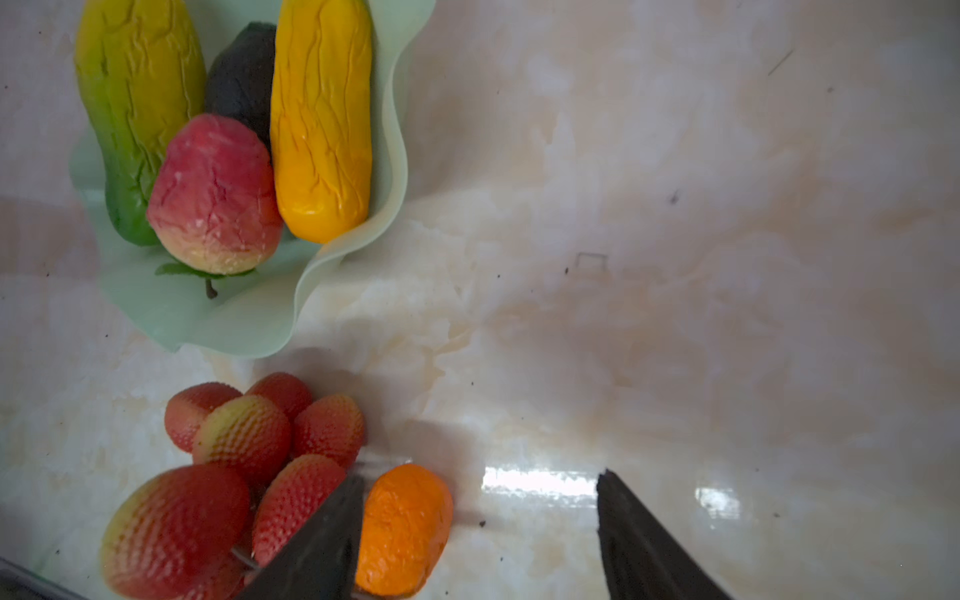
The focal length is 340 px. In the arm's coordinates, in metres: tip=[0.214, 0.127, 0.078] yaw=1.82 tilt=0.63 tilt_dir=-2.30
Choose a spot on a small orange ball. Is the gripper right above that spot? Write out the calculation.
Small orange ball: pixel (403, 528)
Going straight down, the gripper lands at: (530, 419)
Gap right in the image: about -0.046 m
Gap up in the image: about -0.037 m
Image right, in the arm's axes = (cos(yaw), sin(yaw)) = (cos(1.82), sin(1.82)) = (-0.247, 0.969)
Image up, in the arm's axes = (-sin(yaw), cos(yaw)) = (-0.969, -0.247)
Move = gap right * image right + gap up * image up = -0.046 * (-0.247, 0.969) + (-0.037) * (-0.969, -0.247) = (0.047, -0.035) m
New position = tip + move = (0.214, 0.127) + (0.047, -0.035) = (0.261, 0.092) m
Length of the move = sqrt(0.047^2 + (-0.035)^2) = 0.059 m
Lined up (within 0.02 m)? 0.059 >= 0.02, so no
